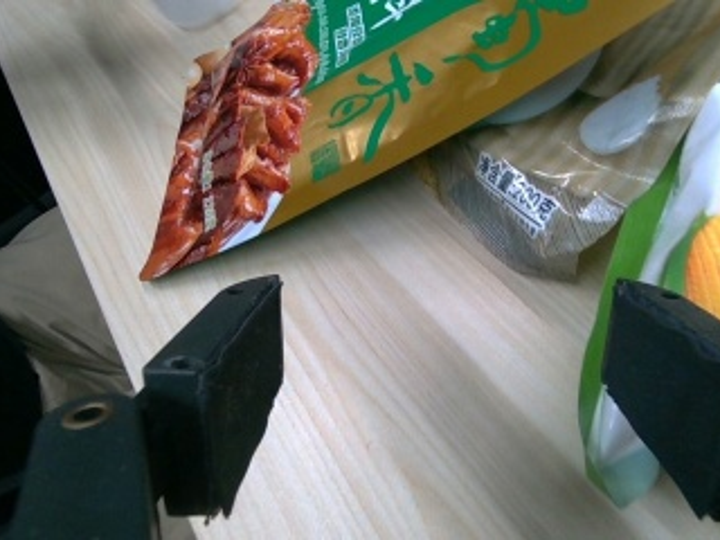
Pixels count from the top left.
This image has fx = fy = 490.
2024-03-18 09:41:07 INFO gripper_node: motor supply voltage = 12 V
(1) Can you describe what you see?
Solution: Several food packages, including a gold and green one with a picture of reddish-brown food, lie on a pale wood-grain table, with black gripper fingers in the foreground.
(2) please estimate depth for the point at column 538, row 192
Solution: ~15.0 cm
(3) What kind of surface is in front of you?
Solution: It is a light-coloured surface with a wood grain.
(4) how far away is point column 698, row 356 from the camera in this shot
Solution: ~6.7 cm
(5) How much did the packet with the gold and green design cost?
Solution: Can't tell from the photo.
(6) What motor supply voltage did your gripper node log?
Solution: 12 V
